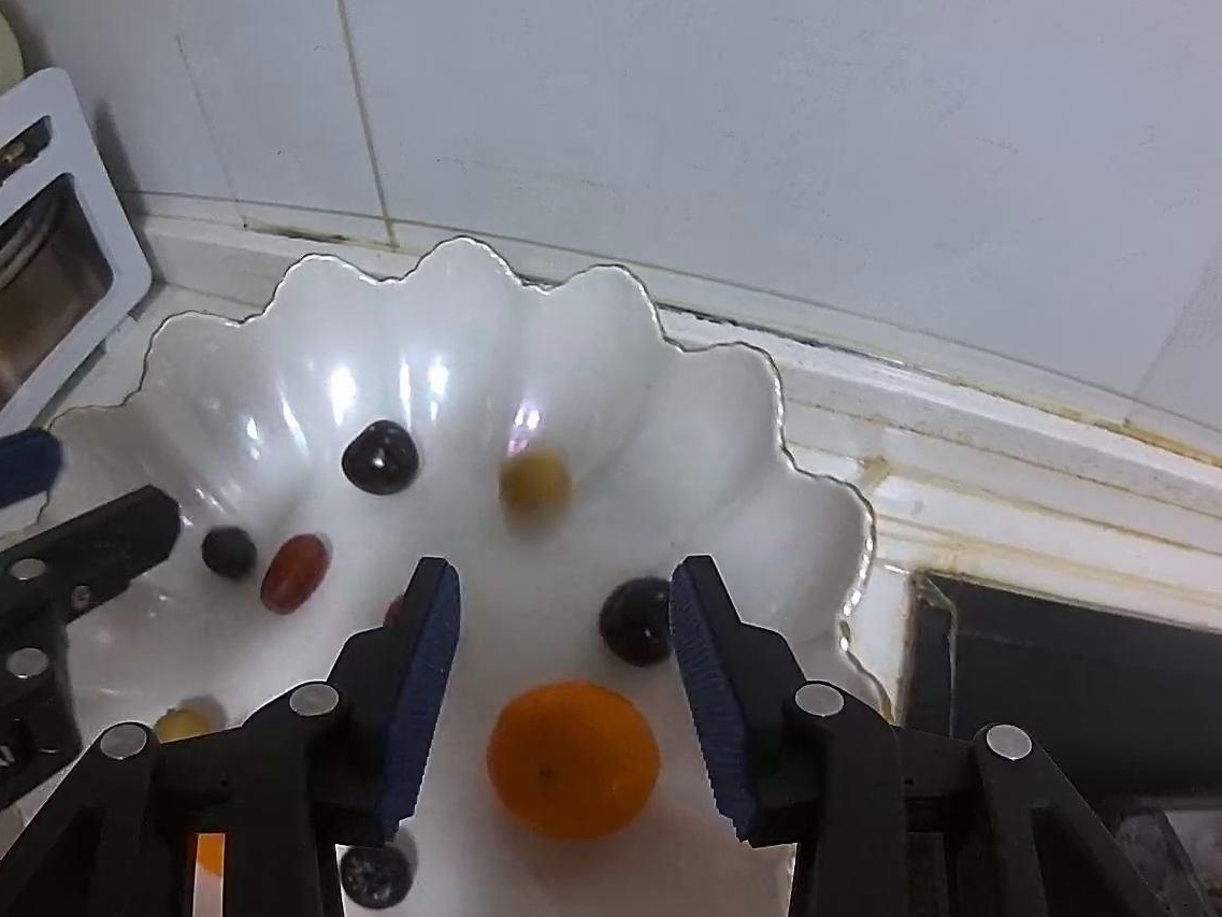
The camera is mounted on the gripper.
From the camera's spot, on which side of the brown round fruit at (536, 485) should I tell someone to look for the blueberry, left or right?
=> left
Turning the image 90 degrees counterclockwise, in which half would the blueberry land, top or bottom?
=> bottom
